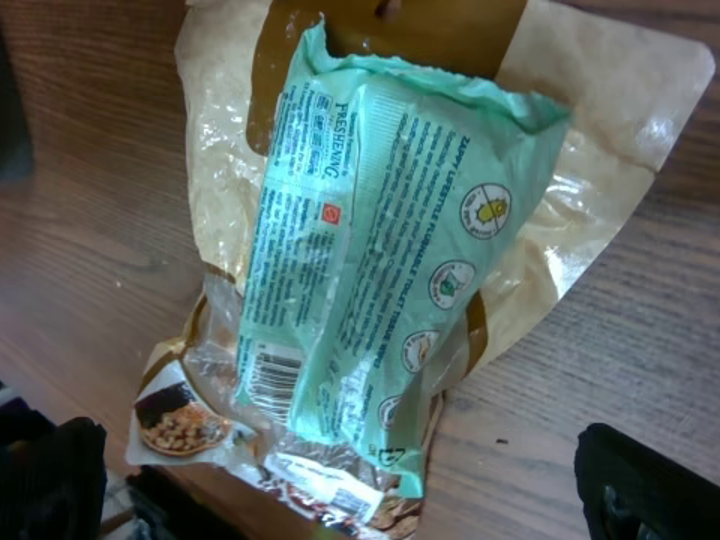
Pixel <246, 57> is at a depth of 5.8 in.
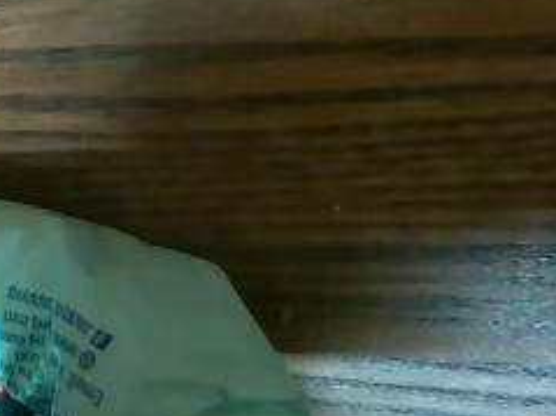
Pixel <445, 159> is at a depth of 3.3 in.
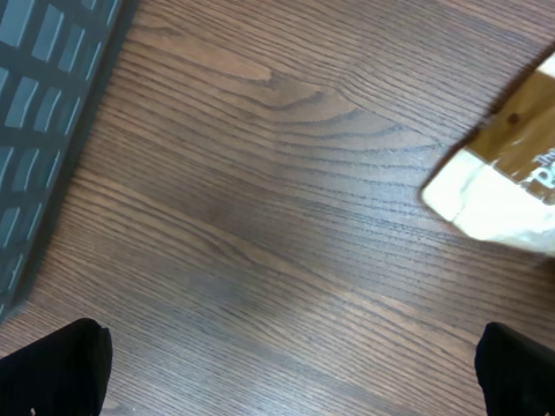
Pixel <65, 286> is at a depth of 11.6 in.
